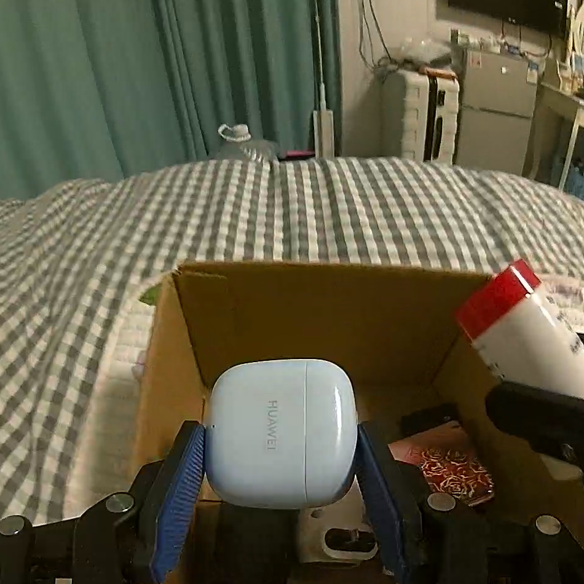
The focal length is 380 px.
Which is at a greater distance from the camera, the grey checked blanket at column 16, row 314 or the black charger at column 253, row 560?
The farther one is the grey checked blanket.
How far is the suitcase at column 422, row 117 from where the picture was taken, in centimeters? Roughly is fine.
Around 139 centimeters.
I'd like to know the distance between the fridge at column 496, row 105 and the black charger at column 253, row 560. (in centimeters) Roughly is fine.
Just about 193 centimeters.
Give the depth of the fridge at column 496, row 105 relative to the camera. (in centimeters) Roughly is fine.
Estimated at 130 centimeters.
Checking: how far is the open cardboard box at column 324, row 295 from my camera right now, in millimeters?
204 millimeters or so.
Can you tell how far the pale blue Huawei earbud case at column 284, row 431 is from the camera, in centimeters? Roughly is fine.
Looks like 11 centimeters.
